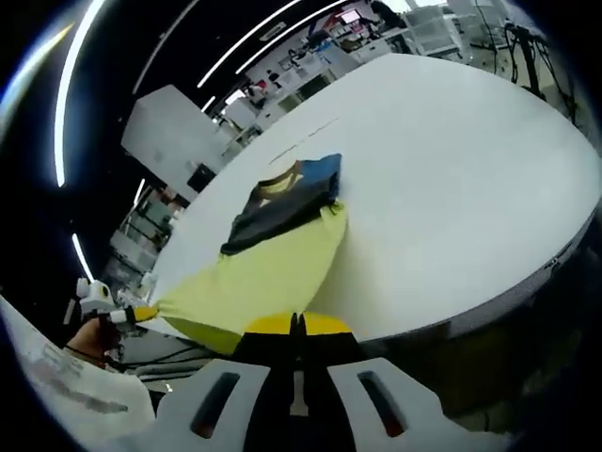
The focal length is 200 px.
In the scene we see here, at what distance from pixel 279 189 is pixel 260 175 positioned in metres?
0.264

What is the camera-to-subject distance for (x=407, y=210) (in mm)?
213

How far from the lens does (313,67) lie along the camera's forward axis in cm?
185.2

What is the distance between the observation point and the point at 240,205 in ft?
2.044

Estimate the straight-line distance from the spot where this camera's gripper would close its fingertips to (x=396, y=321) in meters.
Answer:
0.089

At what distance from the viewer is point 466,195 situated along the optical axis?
162 millimetres

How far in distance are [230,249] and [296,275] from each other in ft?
0.709

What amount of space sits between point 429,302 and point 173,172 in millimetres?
3650

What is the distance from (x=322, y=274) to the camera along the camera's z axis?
0.238 meters

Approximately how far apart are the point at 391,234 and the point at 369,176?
120mm

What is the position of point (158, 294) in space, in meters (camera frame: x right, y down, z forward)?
(-0.753, 0.370, 0.832)

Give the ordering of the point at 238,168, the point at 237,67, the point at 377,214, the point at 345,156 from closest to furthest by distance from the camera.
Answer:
the point at 377,214, the point at 345,156, the point at 238,168, the point at 237,67

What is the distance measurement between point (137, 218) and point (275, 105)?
6.455 m

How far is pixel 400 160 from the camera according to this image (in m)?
0.265

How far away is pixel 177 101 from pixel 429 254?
4.013 metres

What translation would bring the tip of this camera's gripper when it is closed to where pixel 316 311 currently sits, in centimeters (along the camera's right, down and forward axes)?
(1.0, 4.5, 9.1)

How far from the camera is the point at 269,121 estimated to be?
7.428ft

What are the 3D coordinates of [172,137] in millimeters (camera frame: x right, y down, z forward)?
(-1993, -1403, 2468)

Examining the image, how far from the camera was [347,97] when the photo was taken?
59.2 centimetres

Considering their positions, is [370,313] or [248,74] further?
[248,74]

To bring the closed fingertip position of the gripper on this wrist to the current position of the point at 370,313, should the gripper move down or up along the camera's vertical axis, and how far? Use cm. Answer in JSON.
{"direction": "down", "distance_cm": 3.2}

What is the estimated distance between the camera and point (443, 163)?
204 millimetres

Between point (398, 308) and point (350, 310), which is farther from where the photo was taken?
point (350, 310)

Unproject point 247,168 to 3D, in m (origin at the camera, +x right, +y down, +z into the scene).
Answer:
(-0.227, -0.258, 0.850)

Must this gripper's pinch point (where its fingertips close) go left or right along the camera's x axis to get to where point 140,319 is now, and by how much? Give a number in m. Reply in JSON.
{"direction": "left", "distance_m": 0.282}

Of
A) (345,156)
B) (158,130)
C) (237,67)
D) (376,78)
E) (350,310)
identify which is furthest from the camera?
(237,67)

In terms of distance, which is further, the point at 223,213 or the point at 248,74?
the point at 248,74
